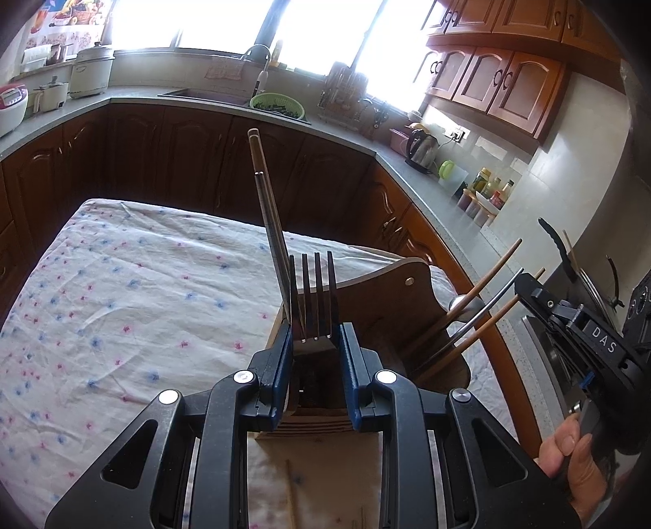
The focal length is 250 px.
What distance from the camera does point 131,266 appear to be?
0.266 metres

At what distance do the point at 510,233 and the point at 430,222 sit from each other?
355mm

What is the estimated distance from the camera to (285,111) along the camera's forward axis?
3.916ft

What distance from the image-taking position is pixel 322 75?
127.4 centimetres

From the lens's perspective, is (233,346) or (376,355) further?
(233,346)

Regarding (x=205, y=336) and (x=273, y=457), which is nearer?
(x=273, y=457)

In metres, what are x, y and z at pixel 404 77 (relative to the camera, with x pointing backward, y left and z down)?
(-1.380, -0.675, -1.407)

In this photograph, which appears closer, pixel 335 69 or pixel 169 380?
pixel 169 380

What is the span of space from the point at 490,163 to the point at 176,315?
1.468 metres

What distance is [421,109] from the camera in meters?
1.581

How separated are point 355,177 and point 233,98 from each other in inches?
34.55

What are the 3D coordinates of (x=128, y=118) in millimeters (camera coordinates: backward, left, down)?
(-820, 909, -732)

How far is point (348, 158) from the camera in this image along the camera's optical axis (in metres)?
1.160

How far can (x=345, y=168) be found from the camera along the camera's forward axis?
1.192 meters

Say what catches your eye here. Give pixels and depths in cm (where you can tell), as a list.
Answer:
- fork [313,301]
- wooden holder [390,313]: 16.8 cm

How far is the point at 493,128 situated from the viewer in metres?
0.898

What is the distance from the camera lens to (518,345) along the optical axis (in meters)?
0.369

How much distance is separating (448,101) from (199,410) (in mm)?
1560
